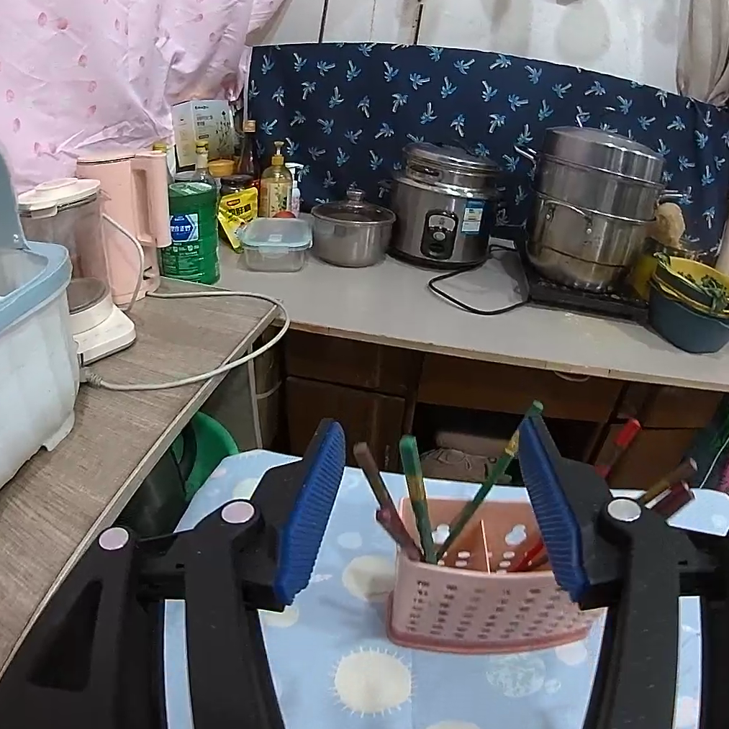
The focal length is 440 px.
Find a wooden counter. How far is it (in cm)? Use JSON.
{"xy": [68, 477], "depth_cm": 30.0}
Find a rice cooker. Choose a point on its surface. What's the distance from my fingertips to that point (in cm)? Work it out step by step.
Where the fingertips would meet: pixel (428, 425), depth: about 13.1 cm
Rice cooker: pixel (439, 218), depth: about 93.1 cm
Ahead = object depth - fingertip depth = 93.1 - 13.1 = 80.0 cm
Right of the fingertips: about 2.1 cm
Down from the fingertips: about -22.9 cm
Total distance = sqrt(ahead^2 + right^2 + down^2) = sqrt(80.0^2 + 2.1^2 + (-22.9)^2) = 83.2 cm
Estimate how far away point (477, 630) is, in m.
0.28
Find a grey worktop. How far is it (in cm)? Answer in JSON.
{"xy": [499, 324], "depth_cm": 79.4}
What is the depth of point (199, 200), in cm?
68.6
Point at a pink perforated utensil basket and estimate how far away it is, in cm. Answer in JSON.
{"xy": [484, 591], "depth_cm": 24.6}
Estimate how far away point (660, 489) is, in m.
0.23
